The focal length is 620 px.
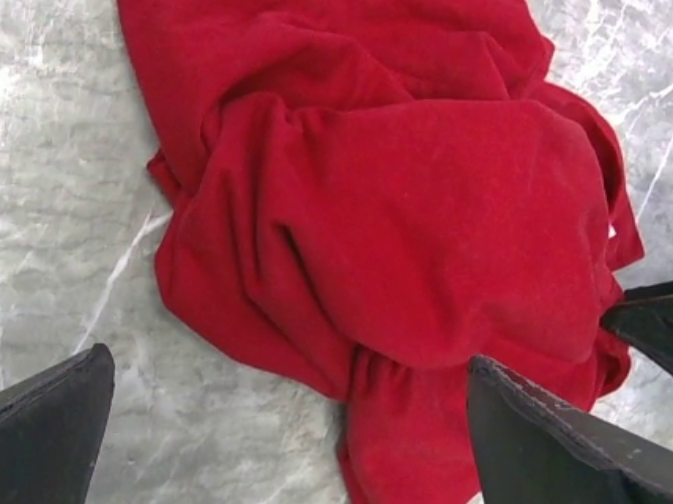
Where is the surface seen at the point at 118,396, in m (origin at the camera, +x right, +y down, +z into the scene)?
(-0.093, 0.062, 0.256)

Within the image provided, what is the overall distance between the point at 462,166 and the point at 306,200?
2.70 inches

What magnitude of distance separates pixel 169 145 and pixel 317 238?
0.225ft

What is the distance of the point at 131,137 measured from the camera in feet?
0.834

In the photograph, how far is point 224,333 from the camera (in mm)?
247

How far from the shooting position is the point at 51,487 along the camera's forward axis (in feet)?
0.361

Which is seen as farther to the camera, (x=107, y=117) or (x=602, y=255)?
(x=602, y=255)

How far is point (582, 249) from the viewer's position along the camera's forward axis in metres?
0.285

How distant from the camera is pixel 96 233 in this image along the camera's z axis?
24.8 cm

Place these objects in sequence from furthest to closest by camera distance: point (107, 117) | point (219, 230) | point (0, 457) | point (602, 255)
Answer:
point (602, 255) > point (107, 117) > point (219, 230) > point (0, 457)

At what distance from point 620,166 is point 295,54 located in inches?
8.65

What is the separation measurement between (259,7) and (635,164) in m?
0.300

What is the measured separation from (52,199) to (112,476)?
120mm

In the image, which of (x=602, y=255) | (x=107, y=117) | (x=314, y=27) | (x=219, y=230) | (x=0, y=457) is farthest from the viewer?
(x=602, y=255)

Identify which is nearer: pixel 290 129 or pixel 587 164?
pixel 290 129

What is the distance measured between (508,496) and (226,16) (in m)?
0.206

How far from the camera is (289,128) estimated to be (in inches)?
9.36

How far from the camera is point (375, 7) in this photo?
0.296 m

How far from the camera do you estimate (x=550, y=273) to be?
274 mm

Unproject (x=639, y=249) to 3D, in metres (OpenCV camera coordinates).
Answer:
(0.207, -0.001, 0.429)

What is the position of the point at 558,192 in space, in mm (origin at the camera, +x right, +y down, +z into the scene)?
(98, -26, 279)

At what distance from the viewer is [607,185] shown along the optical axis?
0.371 meters
